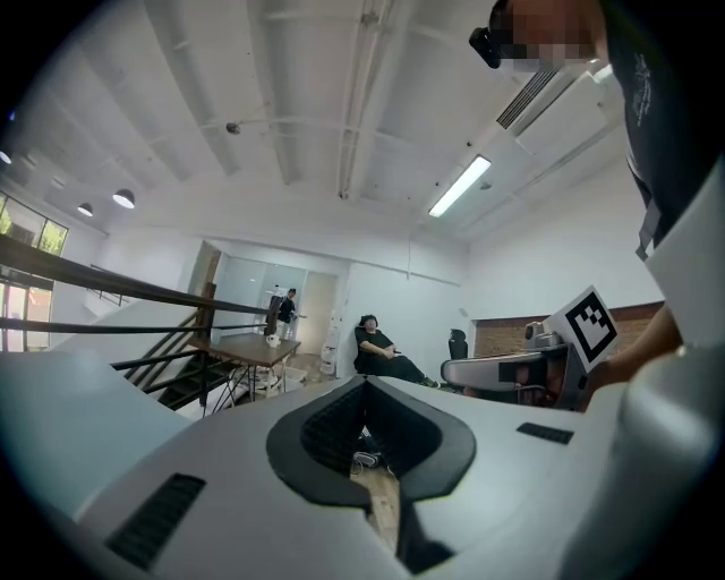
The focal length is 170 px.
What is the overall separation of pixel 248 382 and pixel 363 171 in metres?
3.118

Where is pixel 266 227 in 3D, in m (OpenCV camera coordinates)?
(-1.801, -1.202, 2.904)

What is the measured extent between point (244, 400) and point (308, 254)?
247.9 centimetres

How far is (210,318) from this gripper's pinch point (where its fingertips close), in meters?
1.603

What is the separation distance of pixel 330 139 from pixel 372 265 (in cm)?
223.4

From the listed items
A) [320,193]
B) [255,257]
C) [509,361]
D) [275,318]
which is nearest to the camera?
[509,361]

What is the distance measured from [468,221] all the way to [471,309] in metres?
1.818

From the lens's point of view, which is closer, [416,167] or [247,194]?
[416,167]

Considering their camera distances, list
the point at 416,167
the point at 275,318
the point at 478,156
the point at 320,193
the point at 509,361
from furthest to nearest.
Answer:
the point at 320,193 > the point at 275,318 > the point at 416,167 > the point at 478,156 > the point at 509,361

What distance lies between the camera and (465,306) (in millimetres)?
3368

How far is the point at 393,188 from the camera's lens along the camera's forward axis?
9.240 feet

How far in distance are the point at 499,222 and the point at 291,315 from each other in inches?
198.54

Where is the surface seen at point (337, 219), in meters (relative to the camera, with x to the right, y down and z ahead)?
(-0.473, -1.373, 3.138)

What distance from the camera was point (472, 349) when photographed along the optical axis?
3.073m

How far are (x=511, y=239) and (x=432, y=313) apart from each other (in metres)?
2.045

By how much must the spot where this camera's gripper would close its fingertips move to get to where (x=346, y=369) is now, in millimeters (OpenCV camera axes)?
(-275, 1325, 2675)

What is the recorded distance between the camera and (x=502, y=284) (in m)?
2.564

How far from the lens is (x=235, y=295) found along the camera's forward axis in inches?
168.63

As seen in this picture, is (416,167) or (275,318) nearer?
(416,167)

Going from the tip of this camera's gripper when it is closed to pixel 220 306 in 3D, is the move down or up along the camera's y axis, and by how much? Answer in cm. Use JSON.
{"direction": "down", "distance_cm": 8.6}

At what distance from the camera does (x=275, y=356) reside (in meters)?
1.064

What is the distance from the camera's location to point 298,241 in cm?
296.3

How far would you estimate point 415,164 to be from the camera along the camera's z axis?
7.249 ft

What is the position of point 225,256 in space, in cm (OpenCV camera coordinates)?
(-395.3, -98.4, 418.3)

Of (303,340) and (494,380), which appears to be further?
(303,340)

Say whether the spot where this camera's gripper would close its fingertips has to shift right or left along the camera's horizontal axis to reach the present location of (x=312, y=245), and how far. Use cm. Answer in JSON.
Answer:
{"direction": "left", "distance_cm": 90.8}

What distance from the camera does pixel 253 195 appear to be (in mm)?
2924
